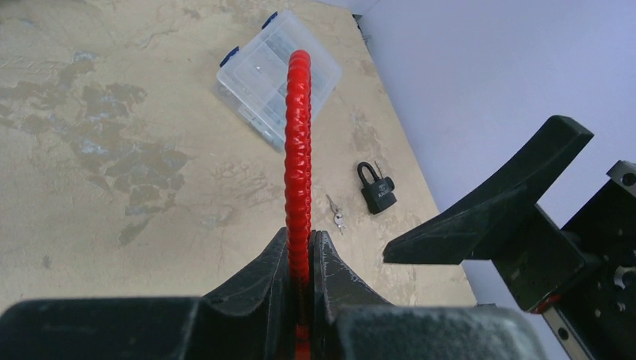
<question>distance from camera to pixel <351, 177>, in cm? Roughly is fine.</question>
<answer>54 centimetres.</answer>
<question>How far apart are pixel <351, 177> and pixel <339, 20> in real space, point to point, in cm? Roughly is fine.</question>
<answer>36 centimetres.</answer>
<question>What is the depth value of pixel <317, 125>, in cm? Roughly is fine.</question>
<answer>53 centimetres.</answer>
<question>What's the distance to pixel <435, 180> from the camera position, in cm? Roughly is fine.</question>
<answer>74 centimetres.</answer>
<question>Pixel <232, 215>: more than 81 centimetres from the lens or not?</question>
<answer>No.</answer>
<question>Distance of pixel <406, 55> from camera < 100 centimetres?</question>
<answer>Yes.</answer>
